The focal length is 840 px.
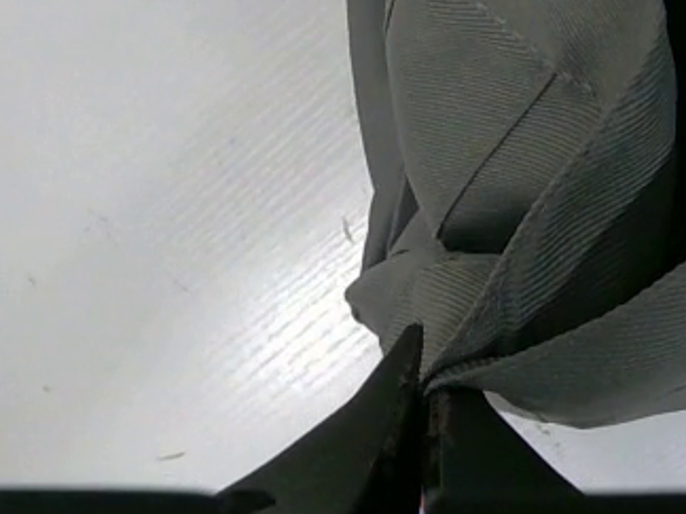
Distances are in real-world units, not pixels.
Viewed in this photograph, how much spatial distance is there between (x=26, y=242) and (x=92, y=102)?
0.06 meters

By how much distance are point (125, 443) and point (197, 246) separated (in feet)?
0.28

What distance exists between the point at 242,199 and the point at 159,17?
7.4 cm

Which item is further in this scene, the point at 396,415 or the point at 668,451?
the point at 668,451

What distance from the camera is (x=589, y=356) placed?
0.405 feet

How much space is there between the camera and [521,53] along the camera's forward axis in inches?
5.25

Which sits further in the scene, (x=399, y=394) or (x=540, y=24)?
(x=540, y=24)

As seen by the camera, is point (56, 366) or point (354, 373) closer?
point (354, 373)

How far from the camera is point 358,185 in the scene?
1.003 ft

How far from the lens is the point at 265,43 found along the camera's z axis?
31.0 cm

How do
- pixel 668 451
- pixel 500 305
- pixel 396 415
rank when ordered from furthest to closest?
pixel 668 451, pixel 500 305, pixel 396 415

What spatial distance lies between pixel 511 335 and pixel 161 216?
22.6 centimetres

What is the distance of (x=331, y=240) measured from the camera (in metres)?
0.31

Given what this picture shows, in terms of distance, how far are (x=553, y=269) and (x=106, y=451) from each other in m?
0.27

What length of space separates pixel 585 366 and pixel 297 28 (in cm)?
21.3

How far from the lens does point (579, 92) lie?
0.413ft

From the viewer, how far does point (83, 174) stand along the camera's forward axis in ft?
1.11

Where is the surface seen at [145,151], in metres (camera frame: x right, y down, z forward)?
(-0.074, -0.040, 0.329)

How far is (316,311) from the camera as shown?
1.038 feet

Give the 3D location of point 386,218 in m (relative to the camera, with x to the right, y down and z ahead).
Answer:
(0.016, -0.014, 0.298)

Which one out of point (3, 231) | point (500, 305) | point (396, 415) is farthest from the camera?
point (3, 231)

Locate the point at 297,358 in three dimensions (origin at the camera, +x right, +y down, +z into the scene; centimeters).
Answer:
(-1.6, 3.8, 32.1)

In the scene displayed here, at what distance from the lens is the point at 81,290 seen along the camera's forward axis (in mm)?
343
